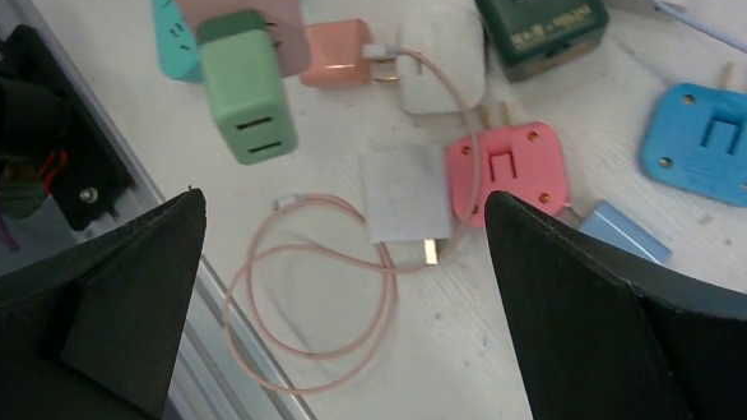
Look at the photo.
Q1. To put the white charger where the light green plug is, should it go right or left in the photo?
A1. left

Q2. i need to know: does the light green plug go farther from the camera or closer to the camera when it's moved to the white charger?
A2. farther

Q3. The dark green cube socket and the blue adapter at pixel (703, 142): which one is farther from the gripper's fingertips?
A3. blue adapter

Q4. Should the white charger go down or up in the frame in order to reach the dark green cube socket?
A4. up

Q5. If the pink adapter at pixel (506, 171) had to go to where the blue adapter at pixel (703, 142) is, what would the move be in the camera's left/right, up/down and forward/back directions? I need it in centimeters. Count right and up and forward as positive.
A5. [9.7, 1.7, -2.6]

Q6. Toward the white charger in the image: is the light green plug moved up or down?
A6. down

